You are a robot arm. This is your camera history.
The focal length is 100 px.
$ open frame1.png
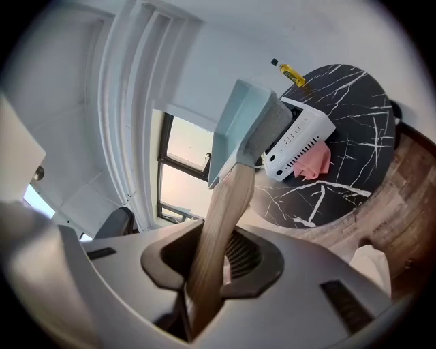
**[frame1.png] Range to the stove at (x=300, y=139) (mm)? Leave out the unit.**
245

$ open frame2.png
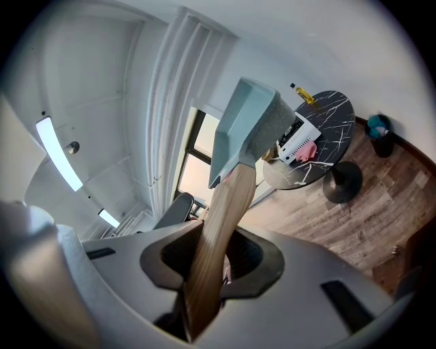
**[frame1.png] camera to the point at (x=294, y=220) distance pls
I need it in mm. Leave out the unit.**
247

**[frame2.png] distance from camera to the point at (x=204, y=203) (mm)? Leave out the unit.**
3246

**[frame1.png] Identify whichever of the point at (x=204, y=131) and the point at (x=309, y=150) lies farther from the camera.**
point at (x=204, y=131)

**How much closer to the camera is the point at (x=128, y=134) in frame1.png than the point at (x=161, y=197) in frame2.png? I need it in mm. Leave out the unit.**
1783

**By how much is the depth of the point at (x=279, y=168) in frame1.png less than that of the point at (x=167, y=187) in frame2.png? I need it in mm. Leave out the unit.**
2409

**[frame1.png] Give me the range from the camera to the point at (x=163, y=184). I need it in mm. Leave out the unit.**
2273

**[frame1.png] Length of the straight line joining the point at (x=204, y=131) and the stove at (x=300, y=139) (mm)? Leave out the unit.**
1349

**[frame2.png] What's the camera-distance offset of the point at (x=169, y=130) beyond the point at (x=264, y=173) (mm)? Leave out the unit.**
721

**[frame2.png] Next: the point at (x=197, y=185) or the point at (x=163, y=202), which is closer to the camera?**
point at (x=197, y=185)

